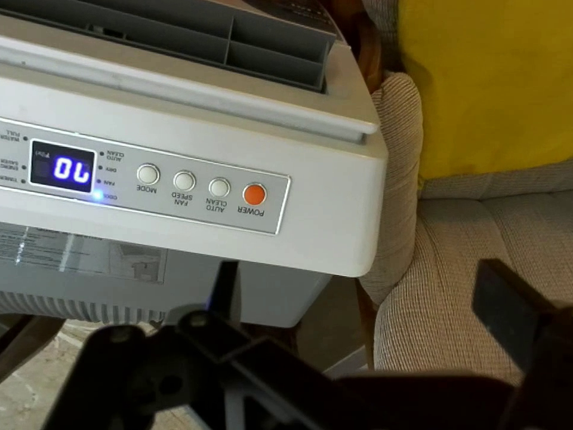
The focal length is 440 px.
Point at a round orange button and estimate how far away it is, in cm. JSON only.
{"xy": [255, 193], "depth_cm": 33.1}
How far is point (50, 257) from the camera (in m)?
0.371
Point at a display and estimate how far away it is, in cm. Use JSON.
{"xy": [61, 163], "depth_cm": 30.5}
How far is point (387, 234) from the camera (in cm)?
64.3
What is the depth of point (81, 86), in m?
0.297
